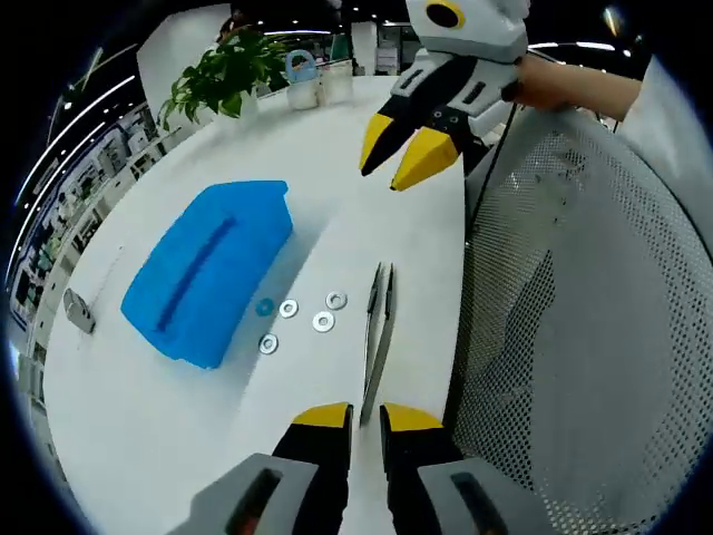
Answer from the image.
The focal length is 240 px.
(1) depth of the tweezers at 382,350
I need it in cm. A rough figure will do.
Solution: About 15 cm
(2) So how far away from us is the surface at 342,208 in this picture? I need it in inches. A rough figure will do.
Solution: About 9 in
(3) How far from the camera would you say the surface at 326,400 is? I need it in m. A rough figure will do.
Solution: About 0.13 m
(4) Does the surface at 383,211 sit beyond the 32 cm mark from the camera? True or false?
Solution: False
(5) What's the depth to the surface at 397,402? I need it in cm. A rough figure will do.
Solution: About 13 cm
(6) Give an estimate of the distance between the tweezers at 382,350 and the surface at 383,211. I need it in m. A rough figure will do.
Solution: About 0.14 m
